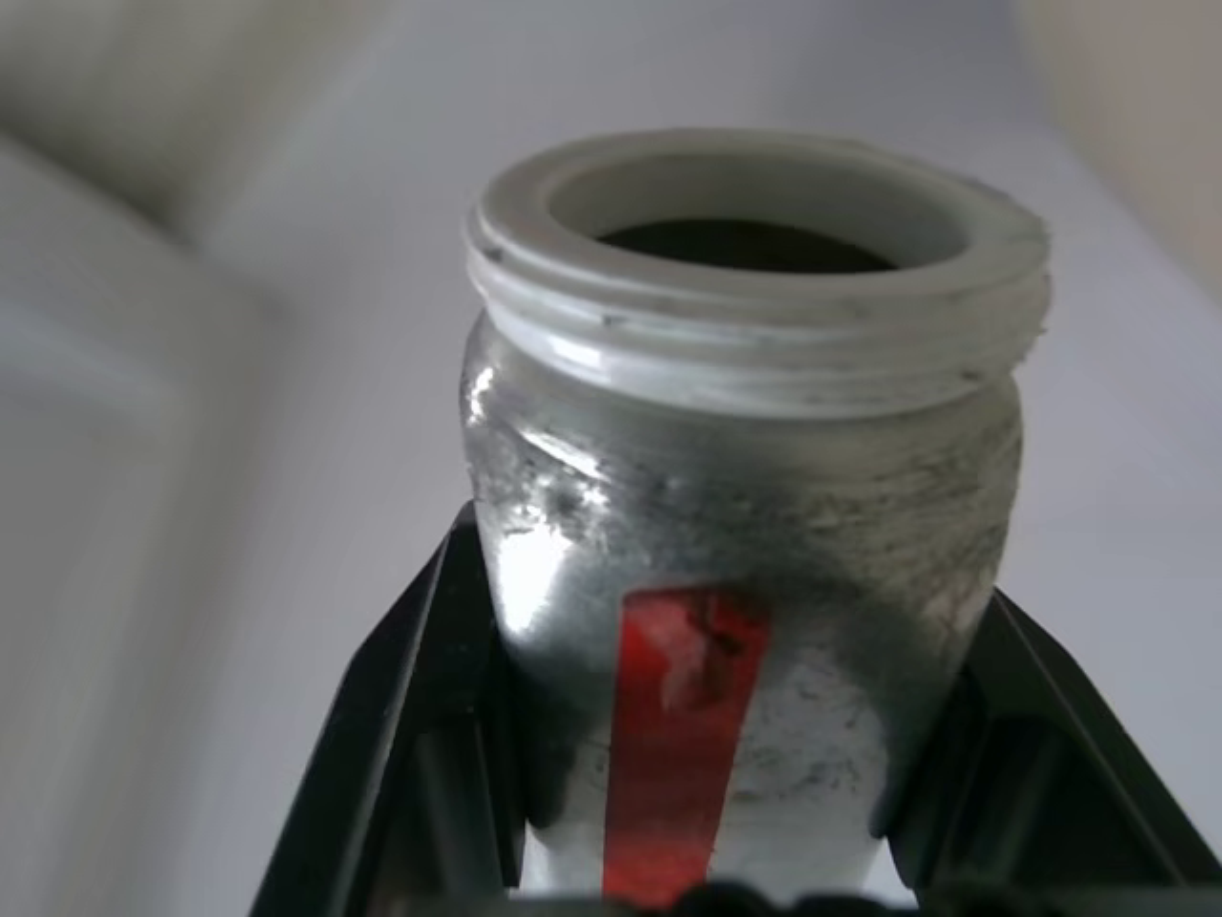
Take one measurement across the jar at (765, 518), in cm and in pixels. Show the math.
True size ≈ 4.3 cm
Edge pixels: (476, 508), (1005, 528)
Apparent size = sqrt((1005 - 476)^2 + (528 - 508)^2) = 529 px
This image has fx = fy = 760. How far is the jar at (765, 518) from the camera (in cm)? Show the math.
Depth = focal length * true size / apparent size = 760 * 4.3 / 529 = 6.2 cm
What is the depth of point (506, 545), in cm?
6.1
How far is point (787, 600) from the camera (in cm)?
5.5
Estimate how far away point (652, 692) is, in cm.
5.9
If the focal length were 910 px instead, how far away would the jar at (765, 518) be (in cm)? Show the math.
Depth = focal length * true size / apparent size = 910 * 4.3 / 529 = 7.4 cm
